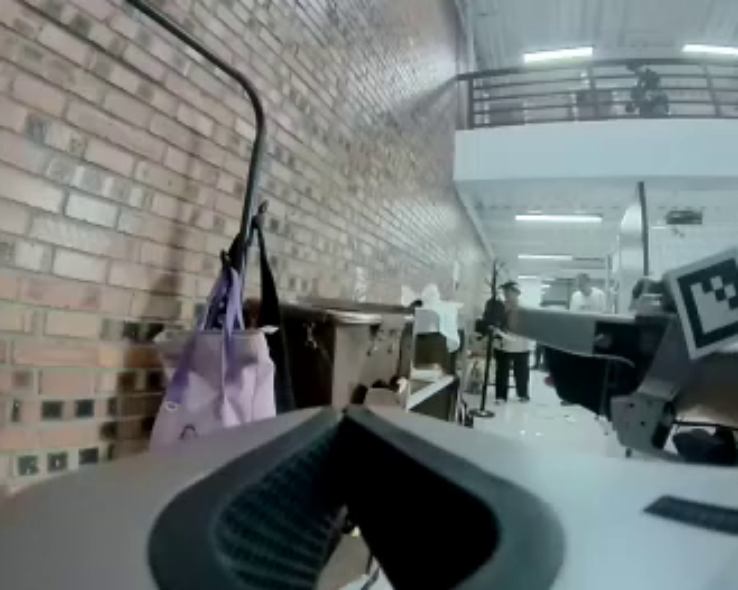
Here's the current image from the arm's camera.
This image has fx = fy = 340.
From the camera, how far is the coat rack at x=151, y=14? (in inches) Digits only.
16.1

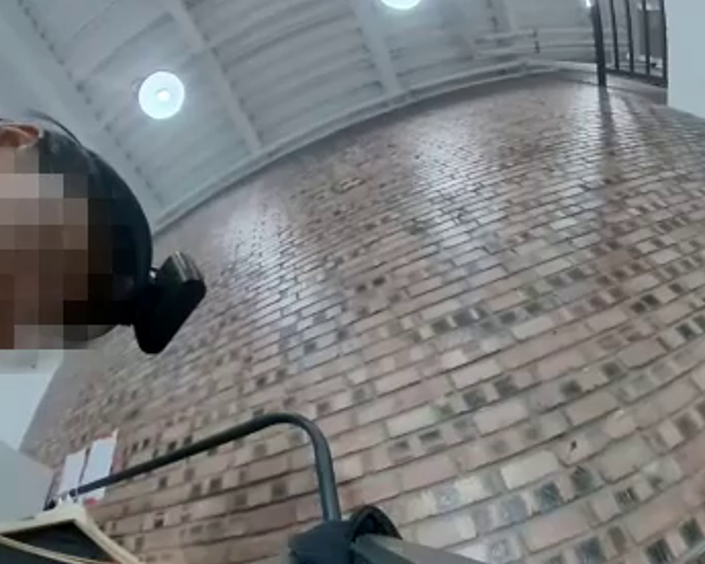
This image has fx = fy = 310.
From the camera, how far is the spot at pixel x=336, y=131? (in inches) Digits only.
159.9

